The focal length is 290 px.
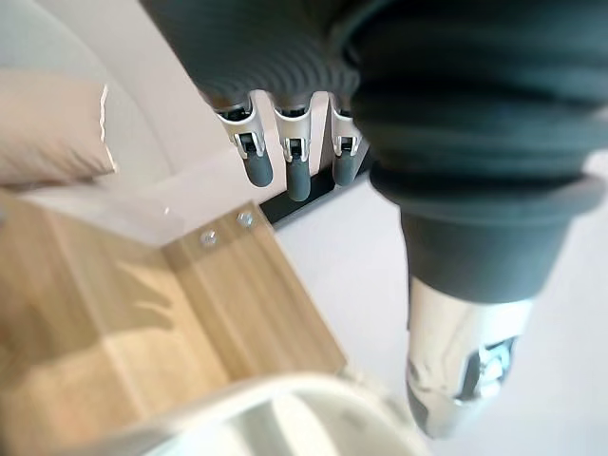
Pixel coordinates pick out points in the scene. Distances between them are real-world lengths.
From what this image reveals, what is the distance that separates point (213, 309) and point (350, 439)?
94 mm

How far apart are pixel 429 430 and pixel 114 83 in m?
0.98

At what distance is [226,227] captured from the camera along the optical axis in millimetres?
166

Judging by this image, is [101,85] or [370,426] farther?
[101,85]

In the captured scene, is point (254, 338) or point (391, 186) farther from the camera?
point (254, 338)

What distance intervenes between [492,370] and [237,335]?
0.12 m

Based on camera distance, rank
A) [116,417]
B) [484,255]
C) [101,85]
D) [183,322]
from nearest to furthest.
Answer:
[484,255]
[116,417]
[183,322]
[101,85]

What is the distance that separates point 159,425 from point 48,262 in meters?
0.07

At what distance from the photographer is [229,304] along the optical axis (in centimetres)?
15.4

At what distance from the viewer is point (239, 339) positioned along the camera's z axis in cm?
15.0

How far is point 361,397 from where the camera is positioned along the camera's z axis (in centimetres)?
15.0

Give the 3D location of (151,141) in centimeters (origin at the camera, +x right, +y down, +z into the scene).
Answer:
(-41.1, -24.1, 72.8)

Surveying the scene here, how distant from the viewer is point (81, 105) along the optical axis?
638 mm

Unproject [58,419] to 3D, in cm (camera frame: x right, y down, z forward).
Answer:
(-6.8, 4.9, 7.5)

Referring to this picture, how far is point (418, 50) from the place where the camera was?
4.5cm

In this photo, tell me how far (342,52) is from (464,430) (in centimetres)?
24.0

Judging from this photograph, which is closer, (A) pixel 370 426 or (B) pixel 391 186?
(B) pixel 391 186

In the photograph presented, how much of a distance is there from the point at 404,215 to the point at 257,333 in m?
0.12

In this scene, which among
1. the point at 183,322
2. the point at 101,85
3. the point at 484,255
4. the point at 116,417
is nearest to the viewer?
the point at 484,255

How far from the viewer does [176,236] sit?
16.9 centimetres

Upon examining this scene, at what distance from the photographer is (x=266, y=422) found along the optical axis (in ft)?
0.42

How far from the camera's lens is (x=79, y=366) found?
0.09 meters

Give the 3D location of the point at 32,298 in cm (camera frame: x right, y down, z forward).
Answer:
(-8.7, 1.9, 8.7)
